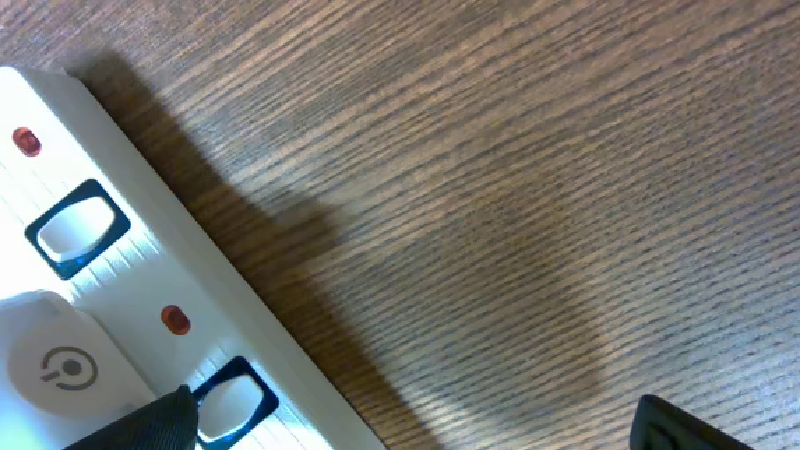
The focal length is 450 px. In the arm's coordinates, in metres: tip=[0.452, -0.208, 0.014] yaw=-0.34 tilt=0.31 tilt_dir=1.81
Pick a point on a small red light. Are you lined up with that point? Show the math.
Small red light: at (25, 140)
Going straight down, the gripper lands at: (430, 369)
Error right in the picture ≈ -0.096 m
Error up in the picture ≈ 0.058 m
Picture right, in the arm's axes = (cos(yaw), sin(yaw)) = (cos(-0.34), sin(-0.34)) = (0.943, -0.333)
Picture up, in the arm's axes = (-sin(yaw), cos(yaw)) = (0.333, 0.943)
Move = error right · picture right + error up · picture up = -0.096 · (0.943, -0.333) + 0.058 · (0.333, 0.943) = (-0.071, 0.087) m
New position = tip + move = (0.452, -0.208) + (-0.071, 0.087) = (0.381, -0.121) m
Length of the move = √((-0.071)² + 0.087²) = 0.112 m
Lined up (within 0.02 m)? 0.112 ≥ 0.02, so no
